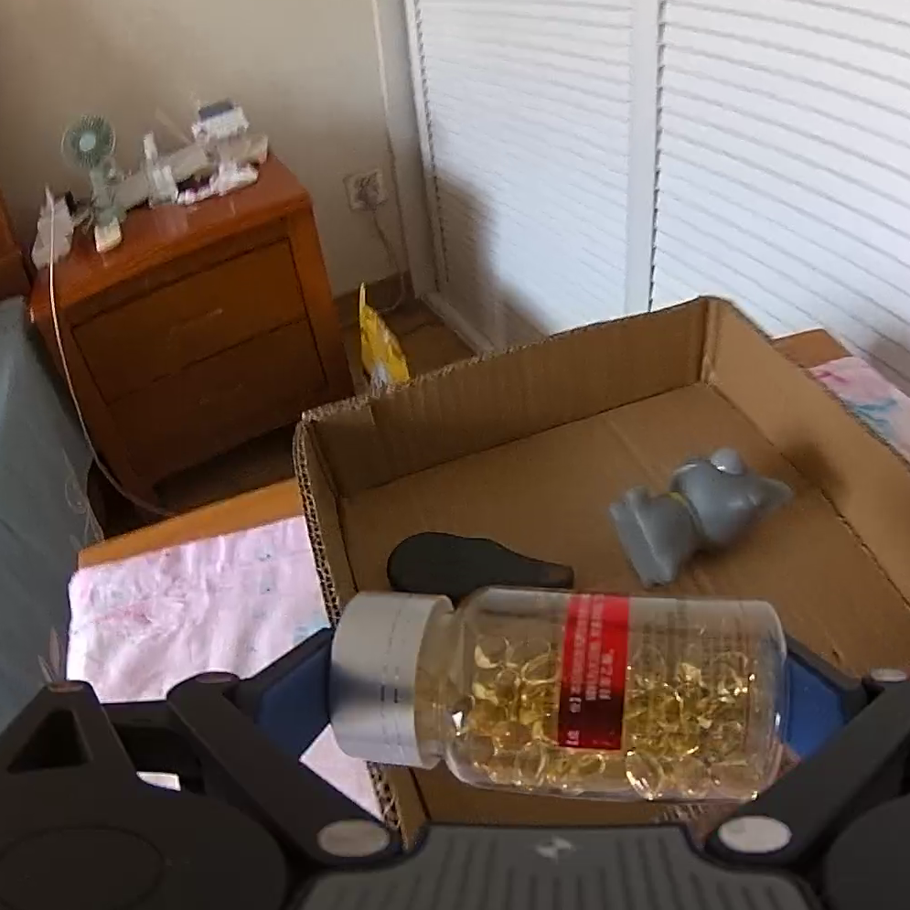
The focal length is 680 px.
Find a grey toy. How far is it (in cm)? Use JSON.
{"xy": [711, 503], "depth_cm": 29.0}
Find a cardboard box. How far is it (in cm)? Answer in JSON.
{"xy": [518, 445], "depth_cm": 39.0}
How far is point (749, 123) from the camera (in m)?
0.565
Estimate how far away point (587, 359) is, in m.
0.377
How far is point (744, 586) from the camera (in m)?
0.307
